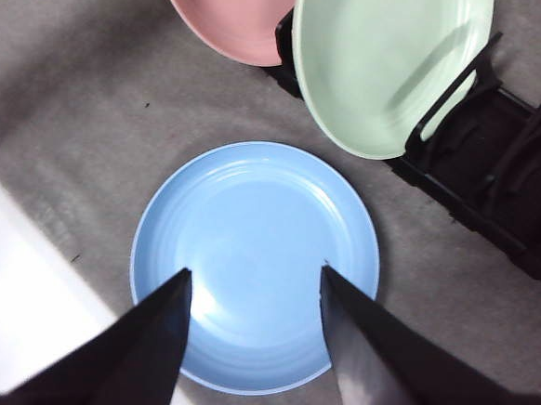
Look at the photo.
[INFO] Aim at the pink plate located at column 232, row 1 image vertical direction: up
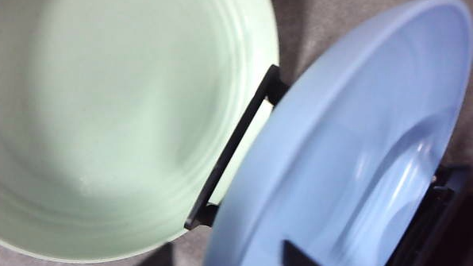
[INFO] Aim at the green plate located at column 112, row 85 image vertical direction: up
